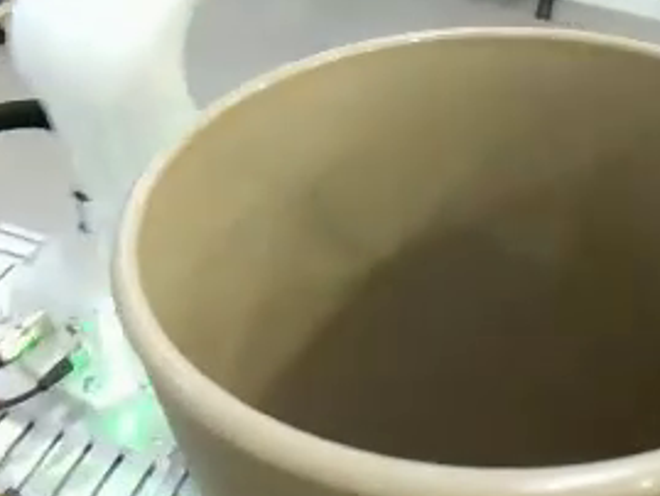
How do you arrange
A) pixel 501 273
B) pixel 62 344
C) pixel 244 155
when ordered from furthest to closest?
pixel 62 344 > pixel 501 273 > pixel 244 155

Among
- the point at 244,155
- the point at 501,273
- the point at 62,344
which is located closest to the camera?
the point at 244,155

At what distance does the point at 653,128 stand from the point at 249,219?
0.174 feet

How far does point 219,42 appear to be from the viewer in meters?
3.228

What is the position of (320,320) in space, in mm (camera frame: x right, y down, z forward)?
(-2, 10, 127)

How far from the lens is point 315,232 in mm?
120

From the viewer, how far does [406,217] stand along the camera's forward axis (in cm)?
12.5

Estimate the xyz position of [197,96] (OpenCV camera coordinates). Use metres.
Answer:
(-0.437, -0.484, 2.853)

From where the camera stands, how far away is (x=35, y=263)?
0.750m

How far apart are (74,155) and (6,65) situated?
2.715 m

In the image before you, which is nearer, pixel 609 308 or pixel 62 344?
pixel 609 308

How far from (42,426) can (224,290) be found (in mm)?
668

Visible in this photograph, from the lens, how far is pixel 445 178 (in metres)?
0.123

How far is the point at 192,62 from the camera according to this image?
3.082 meters

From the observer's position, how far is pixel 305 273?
12.2cm

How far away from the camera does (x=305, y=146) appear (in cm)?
11.4

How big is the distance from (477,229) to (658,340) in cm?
3.1

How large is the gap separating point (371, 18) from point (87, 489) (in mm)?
3059

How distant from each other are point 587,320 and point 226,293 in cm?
5.4

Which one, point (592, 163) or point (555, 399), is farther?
point (555, 399)

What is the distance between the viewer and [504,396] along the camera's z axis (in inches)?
5.55

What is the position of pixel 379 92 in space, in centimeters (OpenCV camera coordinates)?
(0.6, -2.0, 11.6)

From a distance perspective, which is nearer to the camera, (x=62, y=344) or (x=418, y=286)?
(x=418, y=286)
